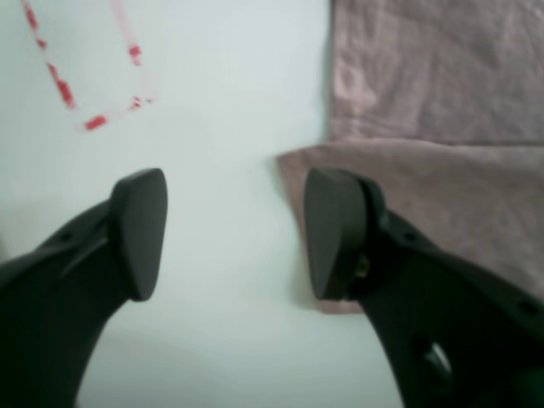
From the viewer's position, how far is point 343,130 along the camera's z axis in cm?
21.3

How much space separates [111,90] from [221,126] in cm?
9.9

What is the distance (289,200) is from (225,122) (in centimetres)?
7.5

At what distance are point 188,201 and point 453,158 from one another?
186 millimetres

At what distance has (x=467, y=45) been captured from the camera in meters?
0.190

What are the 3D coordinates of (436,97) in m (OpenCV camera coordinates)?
(0.100, -0.065, 0.198)

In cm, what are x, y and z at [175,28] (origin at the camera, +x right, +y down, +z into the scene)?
(-7.1, -12.9, 22.0)

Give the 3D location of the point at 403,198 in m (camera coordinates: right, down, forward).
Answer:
(0.086, -0.003, 0.213)

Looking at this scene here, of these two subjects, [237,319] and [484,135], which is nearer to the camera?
[484,135]

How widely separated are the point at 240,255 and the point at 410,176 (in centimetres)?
13.4

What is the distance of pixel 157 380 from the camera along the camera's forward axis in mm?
289

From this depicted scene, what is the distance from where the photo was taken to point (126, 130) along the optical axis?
0.243 meters

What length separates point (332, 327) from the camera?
241 mm

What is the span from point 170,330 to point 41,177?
0.188 meters

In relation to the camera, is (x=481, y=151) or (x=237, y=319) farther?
(x=237, y=319)

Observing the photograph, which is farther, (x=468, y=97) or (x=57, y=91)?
(x=57, y=91)

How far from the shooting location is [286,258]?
0.780ft

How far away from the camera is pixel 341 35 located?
201 millimetres

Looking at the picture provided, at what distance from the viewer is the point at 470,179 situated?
202 mm

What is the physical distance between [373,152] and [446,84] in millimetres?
56

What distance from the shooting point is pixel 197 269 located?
0.256 m
